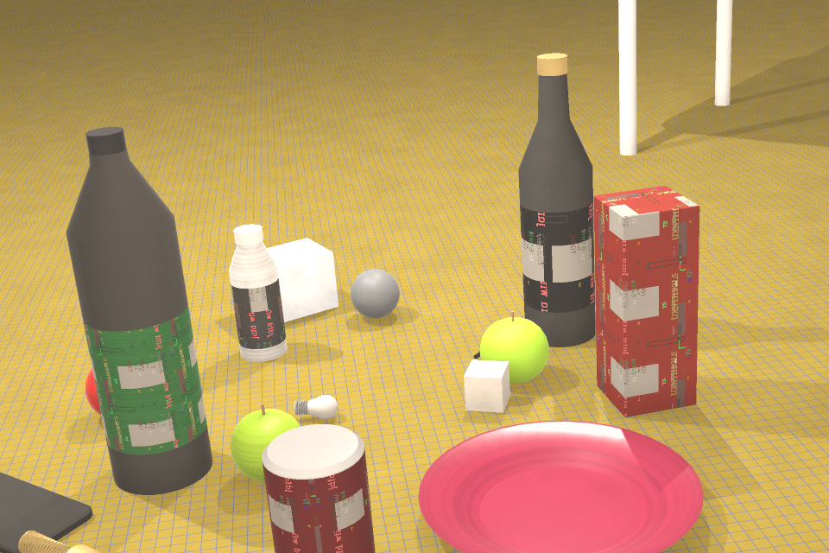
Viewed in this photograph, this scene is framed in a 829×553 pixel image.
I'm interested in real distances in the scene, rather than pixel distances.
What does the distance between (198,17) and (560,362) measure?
3.06m

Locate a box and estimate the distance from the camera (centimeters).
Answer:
[647,299], 100.5 centimeters

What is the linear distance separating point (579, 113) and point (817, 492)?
1358 millimetres

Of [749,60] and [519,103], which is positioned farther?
[749,60]

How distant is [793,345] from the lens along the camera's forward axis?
115.9cm

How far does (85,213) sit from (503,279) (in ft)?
2.02

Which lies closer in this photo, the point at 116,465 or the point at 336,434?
the point at 336,434

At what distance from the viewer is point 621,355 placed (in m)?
1.03

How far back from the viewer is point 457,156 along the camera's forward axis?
1943 mm

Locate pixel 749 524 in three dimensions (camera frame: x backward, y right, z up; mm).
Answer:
(-870, 259, -191)

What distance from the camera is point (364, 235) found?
5.206ft

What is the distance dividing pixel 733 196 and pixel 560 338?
563mm

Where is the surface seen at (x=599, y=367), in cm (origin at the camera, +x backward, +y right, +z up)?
(-108.9, 17.9, -8.8)

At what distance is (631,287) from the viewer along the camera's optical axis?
99.7cm

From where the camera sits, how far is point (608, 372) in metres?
1.07

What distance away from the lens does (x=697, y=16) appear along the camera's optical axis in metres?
3.14

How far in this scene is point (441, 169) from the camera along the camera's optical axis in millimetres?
1874

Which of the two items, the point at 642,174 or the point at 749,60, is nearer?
the point at 642,174
